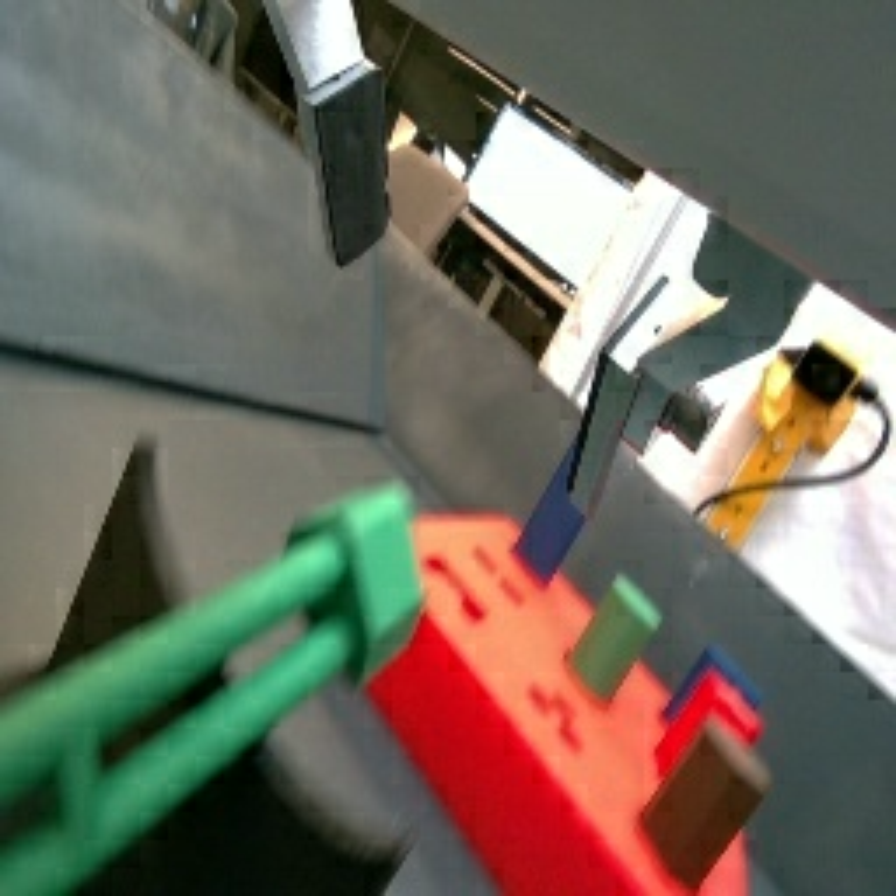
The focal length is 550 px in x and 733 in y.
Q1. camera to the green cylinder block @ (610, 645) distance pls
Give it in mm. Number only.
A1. 323

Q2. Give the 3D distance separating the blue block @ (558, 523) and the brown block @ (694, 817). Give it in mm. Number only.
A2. 196

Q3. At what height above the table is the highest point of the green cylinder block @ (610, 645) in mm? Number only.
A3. 98

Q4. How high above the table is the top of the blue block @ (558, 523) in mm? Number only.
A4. 98

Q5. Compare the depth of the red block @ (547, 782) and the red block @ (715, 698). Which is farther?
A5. red block @ (715, 698)

